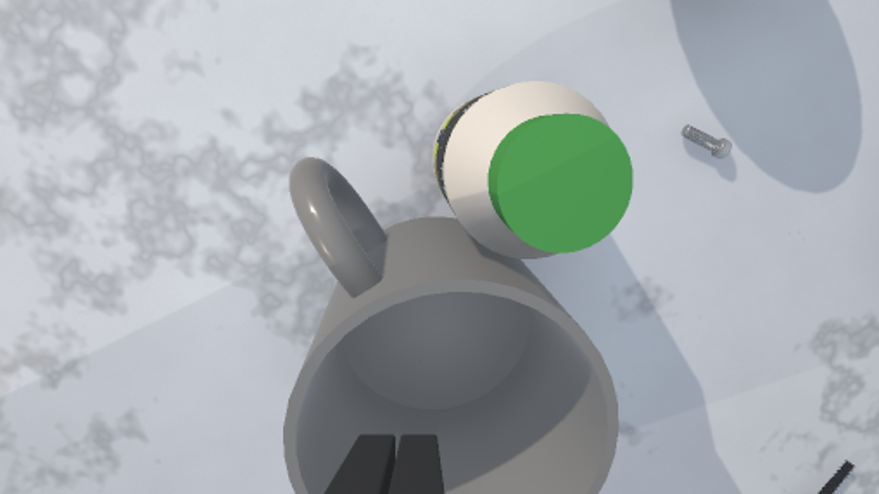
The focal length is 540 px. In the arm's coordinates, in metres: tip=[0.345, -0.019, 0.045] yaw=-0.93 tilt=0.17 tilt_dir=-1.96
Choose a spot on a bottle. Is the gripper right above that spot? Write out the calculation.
Bottle: pixel (532, 171)
Where the gripper would land: (400, 297)
Offset right in the image ≈ 0.029 m
Offset up in the image ≈ 0.058 m
Image right, in the arm's axes = (cos(yaw), sin(yaw)) = (cos(-0.93), sin(-0.93)) = (0.598, -0.802)
Image up, in the arm's axes = (-sin(yaw), cos(yaw)) = (0.802, 0.598)
Move = offset right × image right + offset up × image up = 0.029 × (0.598, -0.802) + 0.058 × (0.802, 0.598) = (0.064, 0.011) m
New position = tip + move = (0.345, -0.019) + (0.064, 0.011) = (0.409, -0.008) m
Length of the move = √(0.064² + 0.011²) = 0.065 m
Lined up (within 0.02 m)? 0.065 ≥ 0.02, so no
